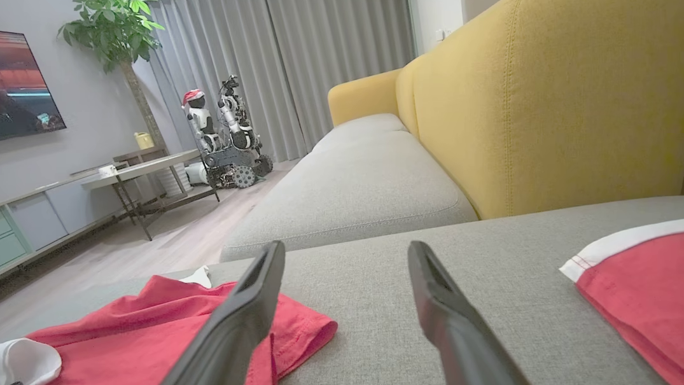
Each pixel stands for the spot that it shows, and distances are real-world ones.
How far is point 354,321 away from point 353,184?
1.691 feet

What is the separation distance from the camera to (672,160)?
0.479 meters

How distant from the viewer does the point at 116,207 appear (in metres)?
2.455

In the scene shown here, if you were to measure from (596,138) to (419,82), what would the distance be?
0.914 meters

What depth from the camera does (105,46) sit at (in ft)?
9.379

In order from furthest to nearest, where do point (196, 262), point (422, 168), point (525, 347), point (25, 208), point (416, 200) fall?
point (25, 208), point (196, 262), point (422, 168), point (416, 200), point (525, 347)

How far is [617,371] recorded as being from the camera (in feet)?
0.579

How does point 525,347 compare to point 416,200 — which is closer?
point 525,347

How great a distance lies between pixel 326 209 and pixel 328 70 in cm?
323.2

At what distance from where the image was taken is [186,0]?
3.534m

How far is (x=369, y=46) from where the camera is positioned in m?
3.501

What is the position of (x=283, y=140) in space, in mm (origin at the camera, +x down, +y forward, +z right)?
(-621, 3853, -703)

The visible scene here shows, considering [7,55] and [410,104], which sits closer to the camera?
[410,104]

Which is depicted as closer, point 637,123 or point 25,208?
point 637,123

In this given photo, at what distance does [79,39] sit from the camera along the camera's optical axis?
2786 mm

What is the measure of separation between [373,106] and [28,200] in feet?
8.183

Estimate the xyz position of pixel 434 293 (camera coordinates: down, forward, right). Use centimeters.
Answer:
(2.8, 8.5, 2.6)

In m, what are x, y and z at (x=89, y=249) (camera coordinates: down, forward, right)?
(0.406, 2.170, -1.803)

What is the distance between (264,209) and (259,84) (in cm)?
327.4

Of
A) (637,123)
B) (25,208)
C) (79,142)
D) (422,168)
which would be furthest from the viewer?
(79,142)

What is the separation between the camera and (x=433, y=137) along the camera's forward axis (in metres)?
1.091

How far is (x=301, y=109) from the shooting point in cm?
374.7

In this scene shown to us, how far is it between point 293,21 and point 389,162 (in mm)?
3147
